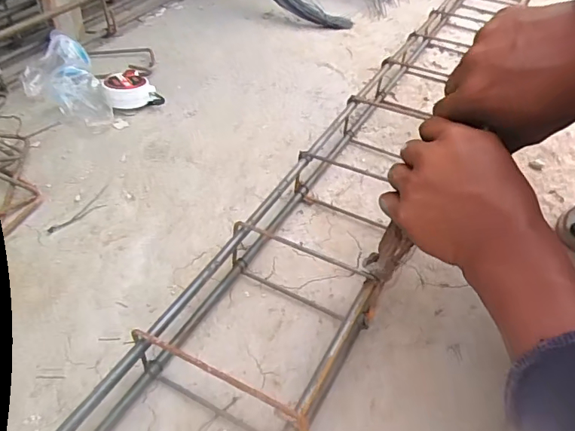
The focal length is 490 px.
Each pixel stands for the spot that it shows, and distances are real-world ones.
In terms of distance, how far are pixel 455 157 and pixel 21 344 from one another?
39.0cm

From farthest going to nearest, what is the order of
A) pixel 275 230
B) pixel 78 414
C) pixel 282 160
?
pixel 282 160 → pixel 275 230 → pixel 78 414

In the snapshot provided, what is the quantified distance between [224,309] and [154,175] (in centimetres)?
22.0

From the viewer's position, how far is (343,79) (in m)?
0.82

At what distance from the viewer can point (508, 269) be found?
12.77 inches

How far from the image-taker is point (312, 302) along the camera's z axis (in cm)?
47.9

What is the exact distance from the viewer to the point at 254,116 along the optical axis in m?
0.72

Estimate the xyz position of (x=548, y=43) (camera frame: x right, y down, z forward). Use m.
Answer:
(0.180, -0.119, 0.339)

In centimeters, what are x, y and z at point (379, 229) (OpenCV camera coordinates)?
(10.6, 1.6, 56.5)

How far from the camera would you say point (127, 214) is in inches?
21.68

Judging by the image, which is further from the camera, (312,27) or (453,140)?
(312,27)

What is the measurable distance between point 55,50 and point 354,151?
1.541 feet

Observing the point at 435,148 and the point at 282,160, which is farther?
the point at 282,160

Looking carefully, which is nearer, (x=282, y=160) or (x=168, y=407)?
(x=168, y=407)

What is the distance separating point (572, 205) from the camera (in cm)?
61.8

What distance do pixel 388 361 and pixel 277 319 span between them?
0.351 ft

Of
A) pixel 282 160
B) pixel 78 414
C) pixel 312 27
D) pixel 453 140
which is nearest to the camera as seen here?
pixel 78 414

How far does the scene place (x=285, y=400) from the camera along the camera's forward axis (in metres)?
0.41

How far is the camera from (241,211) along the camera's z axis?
0.57 meters

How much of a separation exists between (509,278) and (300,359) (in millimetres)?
195

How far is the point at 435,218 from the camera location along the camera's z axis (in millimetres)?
360

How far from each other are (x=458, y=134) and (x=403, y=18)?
79.7 centimetres

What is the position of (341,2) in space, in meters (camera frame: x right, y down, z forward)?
(0.120, -0.471, 1.088)
